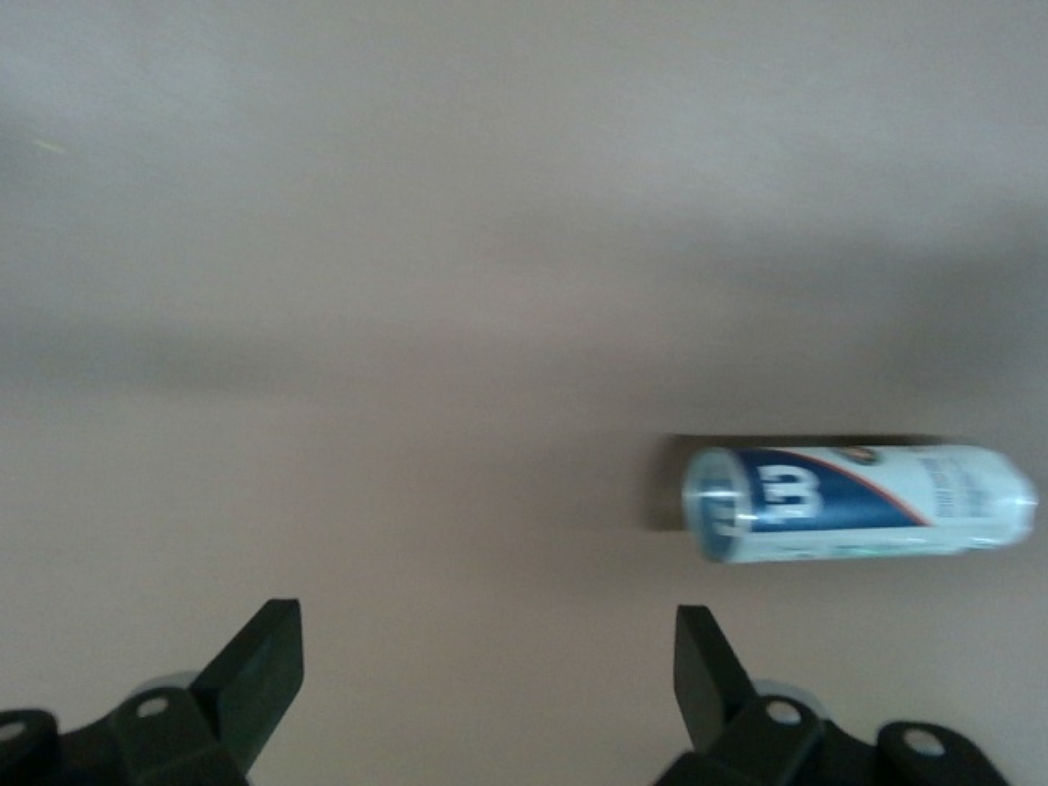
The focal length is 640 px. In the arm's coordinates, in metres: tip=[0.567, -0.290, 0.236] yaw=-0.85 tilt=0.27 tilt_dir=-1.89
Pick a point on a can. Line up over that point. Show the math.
Can: at (860, 500)
Spot straight below the gripper: (455, 379)
Gap right in the image ≈ 0.222 m
Gap up in the image ≈ -0.061 m
Image right, in the arm's axes = (cos(yaw), sin(yaw)) = (cos(-0.85), sin(-0.85)) = (0.660, -0.751)
Image up, in the arm's axes = (-sin(yaw), cos(yaw)) = (0.751, 0.660)
Move = gap right × image right + gap up × image up = 0.222 × (0.660, -0.751) + (-0.061) × (0.751, 0.660) = (0.101, -0.207) m
Target = tip + move = (0.567, -0.290) + (0.101, -0.207) = (0.668, -0.497) m
Distance to move = √(0.101² + (-0.207)²) = 0.230 m
Lined up before moving (within 0.02 m)? 0.230 ≥ 0.02, so no
